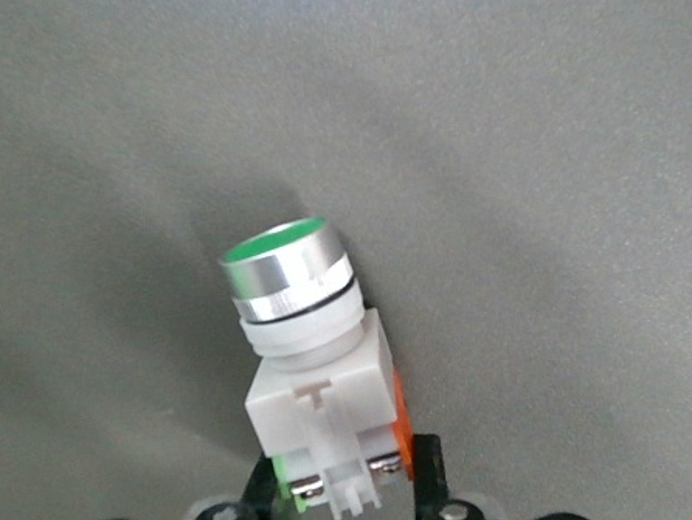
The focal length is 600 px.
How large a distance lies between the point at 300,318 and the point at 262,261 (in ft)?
0.048

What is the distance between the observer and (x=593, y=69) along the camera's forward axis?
141 millimetres

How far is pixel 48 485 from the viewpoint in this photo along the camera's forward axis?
18.0cm

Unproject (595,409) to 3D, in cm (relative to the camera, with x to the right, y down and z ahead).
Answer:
(7.0, 4.2, 16.3)

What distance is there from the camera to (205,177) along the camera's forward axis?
0.154 meters

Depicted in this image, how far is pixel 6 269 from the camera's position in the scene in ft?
0.539

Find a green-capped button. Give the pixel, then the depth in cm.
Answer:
[311,356], 13.4 cm

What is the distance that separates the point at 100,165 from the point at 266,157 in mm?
42

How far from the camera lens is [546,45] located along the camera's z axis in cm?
14.1

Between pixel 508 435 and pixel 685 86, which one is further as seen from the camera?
pixel 508 435

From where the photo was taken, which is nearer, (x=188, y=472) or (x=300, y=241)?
(x=300, y=241)

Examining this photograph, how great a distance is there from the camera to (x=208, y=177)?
154 mm

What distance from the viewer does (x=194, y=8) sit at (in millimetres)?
145

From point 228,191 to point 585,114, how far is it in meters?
0.091

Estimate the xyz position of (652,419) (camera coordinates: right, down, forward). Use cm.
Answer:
(8.7, 4.5, 16.3)

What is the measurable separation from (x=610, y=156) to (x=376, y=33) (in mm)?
65

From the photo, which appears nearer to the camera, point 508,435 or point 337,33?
point 337,33

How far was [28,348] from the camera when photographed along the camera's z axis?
0.169m
